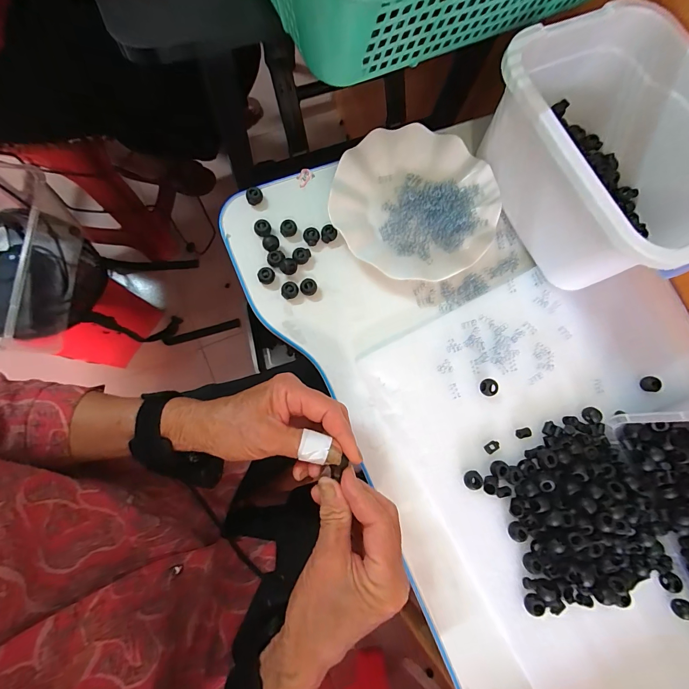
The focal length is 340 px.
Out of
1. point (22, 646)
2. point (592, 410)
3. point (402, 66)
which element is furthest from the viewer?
point (592, 410)

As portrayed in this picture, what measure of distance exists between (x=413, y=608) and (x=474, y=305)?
685 millimetres

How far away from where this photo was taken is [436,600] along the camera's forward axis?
33.0 centimetres

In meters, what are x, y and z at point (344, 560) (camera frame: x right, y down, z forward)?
(0.000, 0.149, 0.232)

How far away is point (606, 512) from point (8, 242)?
1.017 meters

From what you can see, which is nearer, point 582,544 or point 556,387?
point 582,544

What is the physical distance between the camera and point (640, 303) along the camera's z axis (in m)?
0.379

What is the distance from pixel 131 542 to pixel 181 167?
2.912 feet

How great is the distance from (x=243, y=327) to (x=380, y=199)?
2.323 ft

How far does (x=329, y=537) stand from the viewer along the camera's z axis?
0.785 feet

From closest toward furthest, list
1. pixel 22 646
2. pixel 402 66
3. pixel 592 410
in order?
pixel 22 646 < pixel 402 66 < pixel 592 410

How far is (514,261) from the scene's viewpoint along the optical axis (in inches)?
15.85

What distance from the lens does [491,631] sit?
323 millimetres

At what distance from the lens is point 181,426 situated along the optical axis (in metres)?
0.270

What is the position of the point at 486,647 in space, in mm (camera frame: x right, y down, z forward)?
(135, 289, 322)

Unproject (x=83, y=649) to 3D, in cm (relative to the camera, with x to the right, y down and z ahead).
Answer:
(-17.0, 19.9, 22.0)

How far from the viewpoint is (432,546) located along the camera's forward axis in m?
0.340

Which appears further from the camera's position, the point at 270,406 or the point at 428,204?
the point at 428,204

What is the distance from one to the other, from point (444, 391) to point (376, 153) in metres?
0.282

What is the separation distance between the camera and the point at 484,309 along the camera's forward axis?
1.228 feet

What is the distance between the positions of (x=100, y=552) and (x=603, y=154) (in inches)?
26.25

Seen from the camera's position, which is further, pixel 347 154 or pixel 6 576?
pixel 347 154

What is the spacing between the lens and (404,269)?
37.0cm
